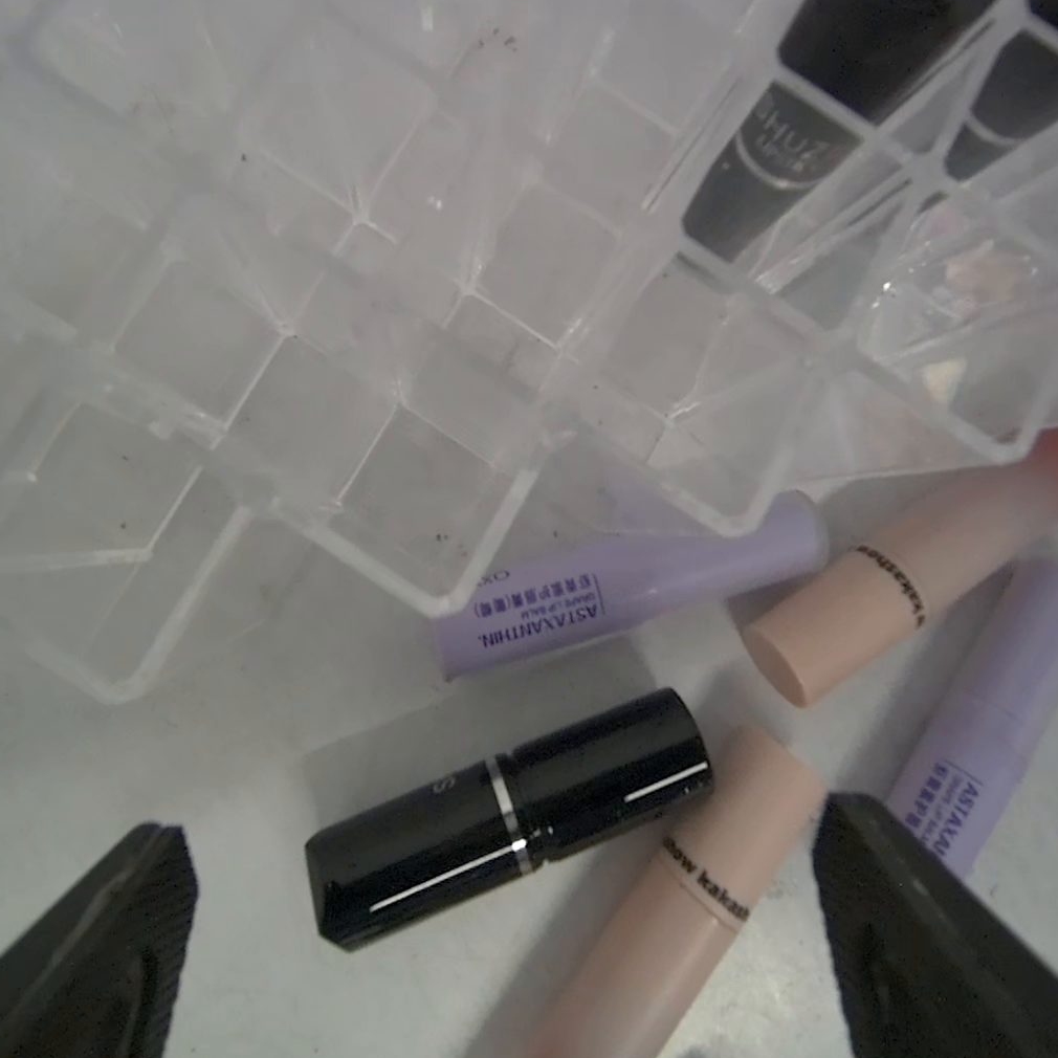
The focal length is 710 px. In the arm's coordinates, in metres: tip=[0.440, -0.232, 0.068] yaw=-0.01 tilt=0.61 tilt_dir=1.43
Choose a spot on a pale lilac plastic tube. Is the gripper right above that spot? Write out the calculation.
Pale lilac plastic tube: at (619, 598)
Where the gripper would land: (442, 749)
Gap right in the image ~ 0.034 m
Gap up in the image ~ 0.028 m
Image right, in the arm's axes = (cos(yaw), sin(yaw)) = (cos(-0.01), sin(-0.01)) = (1.000, -0.010)
Image up, in the arm's axes = (-sin(yaw), cos(yaw)) = (0.010, 1.000)
Move = gap right * image right + gap up * image up = 0.034 * (1.000, -0.010) + 0.028 * (0.010, 1.000) = (0.034, 0.028) m
New position = tip + move = (0.440, -0.232) + (0.034, 0.028) = (0.474, -0.204) m
Length of the move = sqrt(0.034**2 + 0.028**2) = 0.044 m
Lined up (within 0.02 m)? 0.044 >= 0.02, so no
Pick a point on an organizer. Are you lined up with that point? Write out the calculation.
Organizer: at (31, 468)
Where the gripper would land: (442, 749)
Gap right in the image ~ -0.083 m
Gap up in the image ~ 0.052 m
Image right, in the arm's axes = (cos(yaw), sin(yaw)) = (cos(-0.01), sin(-0.01)) = (1.000, -0.010)
Image up, in the arm's axes = (-sin(yaw), cos(yaw)) = (0.010, 1.000)
Move = gap right * image right + gap up * image up = -0.083 * (1.000, -0.010) + 0.052 * (0.010, 1.000) = (-0.082, 0.053) m
New position = tip + move = (0.440, -0.232) + (-0.082, 0.053) = (0.358, -0.179) m
Length of the move = sqrt((-0.082)**2 + 0.053**2) = 0.098 m
Lined up (within 0.02 m)? 0.098 >= 0.02, so no
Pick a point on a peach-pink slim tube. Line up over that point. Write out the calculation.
Peach-pink slim tube: at (695, 891)
Where the gripper would land: (442, 749)
Gap right in the image ~ 0.045 m
Gap up in the image ~ -0.021 m
Image right, in the arm's axes = (cos(yaw), sin(yaw)) = (cos(-0.01), sin(-0.01)) = (1.000, -0.010)
Image up, in the arm's axes = (-sin(yaw), cos(yaw)) = (0.010, 1.000)
Move = gap right * image right + gap up * image up = 0.045 * (1.000, -0.010) + (-0.021) * (0.010, 1.000) = (0.045, -0.021) m
New position = tip + move = (0.440, -0.232) + (0.045, -0.021) = (0.485, -0.253) m
Length of the move = sqrt(0.045**2 + (-0.021)**2) = 0.050 m
Lined up to begin with (within 0.02 m)? 0.050 >= 0.02, so no
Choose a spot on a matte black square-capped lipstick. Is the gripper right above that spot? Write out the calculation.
Matte black square-capped lipstick: at (825, 76)
Where the gripper would land: (442, 749)
Gap right in the image ~ 0.053 m
Gap up in the image ~ 0.102 m
Image right, in the arm's axes = (cos(yaw), sin(yaw)) = (cos(-0.01), sin(-0.01)) = (1.000, -0.010)
Image up, in the arm's axes = (-sin(yaw), cos(yaw)) = (0.010, 1.000)
Move = gap right * image right + gap up * image up = 0.053 * (1.000, -0.010) + 0.102 * (0.010, 1.000) = (0.054, 0.101) m
New position = tip + move = (0.440, -0.232) + (0.054, 0.101) = (0.494, -0.131) m
Length of the move = sqrt(0.054**2 + 0.101**2) = 0.115 m
Lined up (within 0.02 m)? 0.115 >= 0.02, so no
